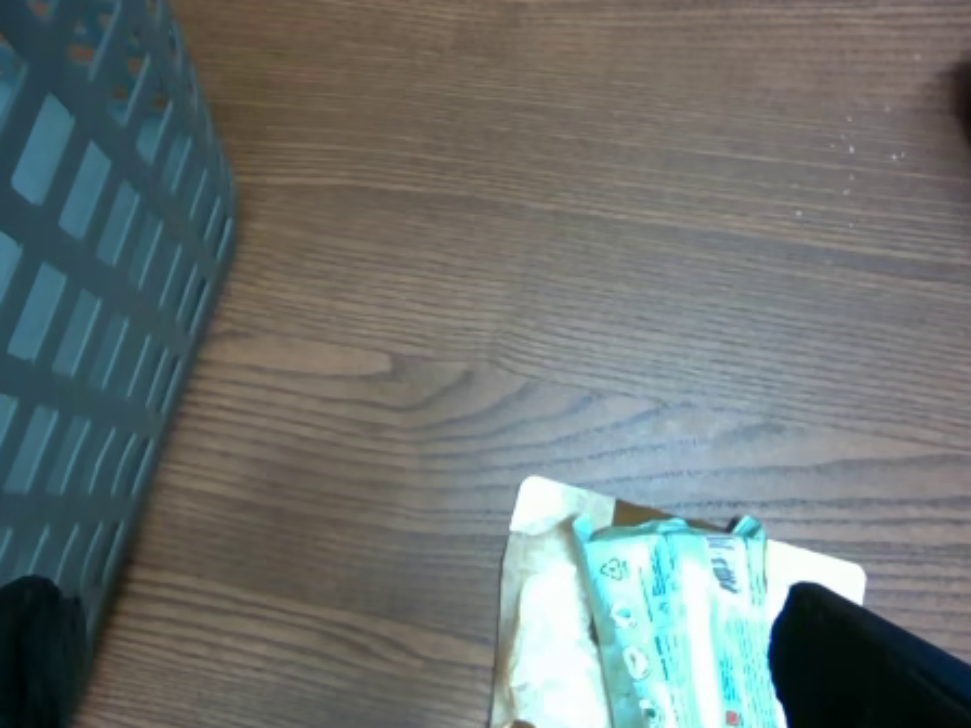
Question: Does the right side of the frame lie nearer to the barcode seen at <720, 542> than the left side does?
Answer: Yes

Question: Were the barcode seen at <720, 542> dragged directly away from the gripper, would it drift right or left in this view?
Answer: Right

